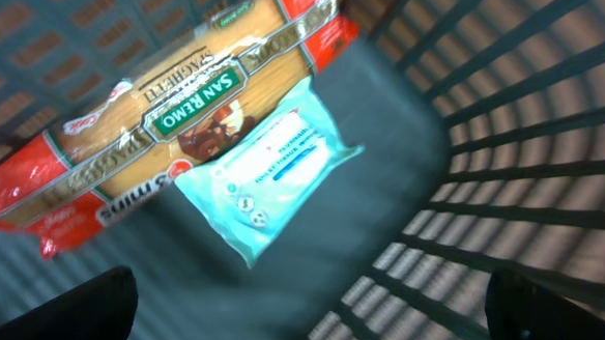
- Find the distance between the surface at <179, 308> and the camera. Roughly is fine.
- 26 cm
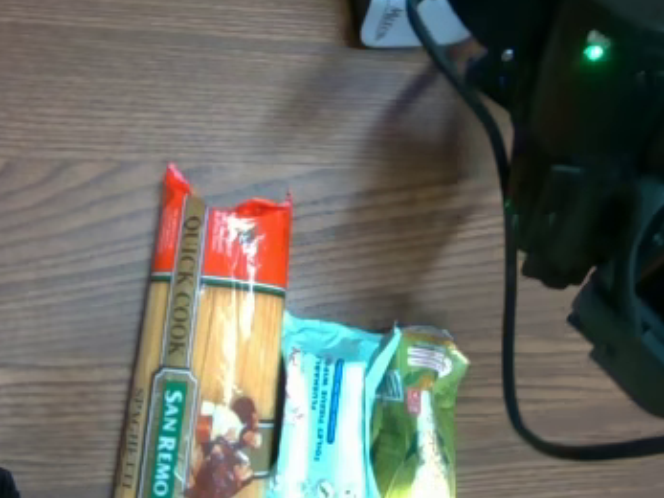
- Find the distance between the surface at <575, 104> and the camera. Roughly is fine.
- 21 cm
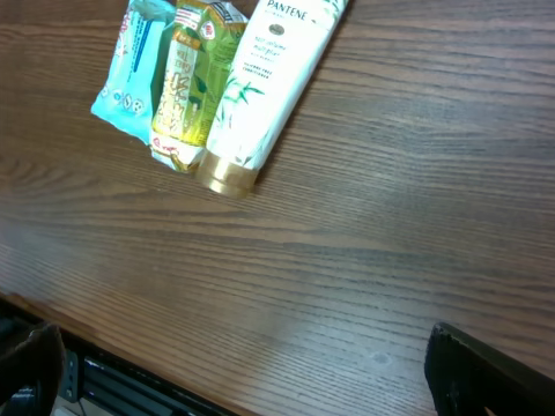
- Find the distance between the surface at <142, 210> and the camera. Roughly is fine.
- 38 cm
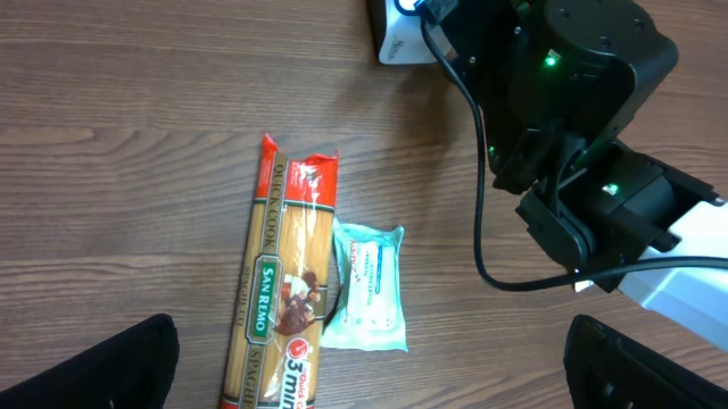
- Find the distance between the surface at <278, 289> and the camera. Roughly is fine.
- 34 cm
